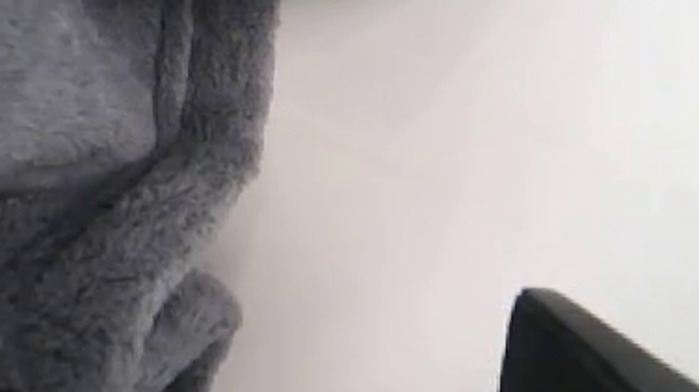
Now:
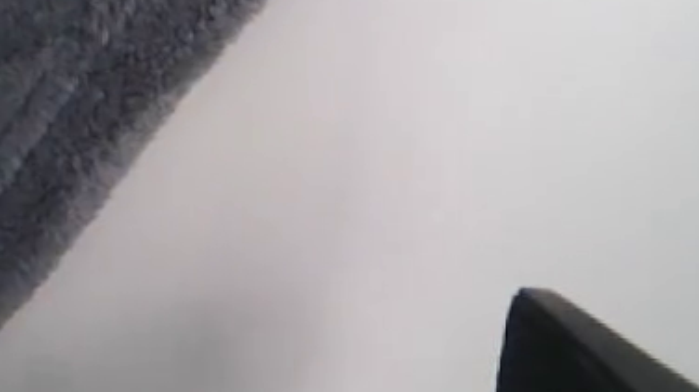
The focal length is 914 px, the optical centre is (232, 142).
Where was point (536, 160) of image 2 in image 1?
out of view
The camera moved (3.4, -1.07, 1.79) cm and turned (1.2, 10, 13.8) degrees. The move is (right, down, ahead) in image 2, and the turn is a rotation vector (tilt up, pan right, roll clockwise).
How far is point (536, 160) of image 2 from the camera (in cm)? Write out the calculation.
Match in image 1: out of view, so can't triangulate
Estimated depth ≈ 17.2 cm
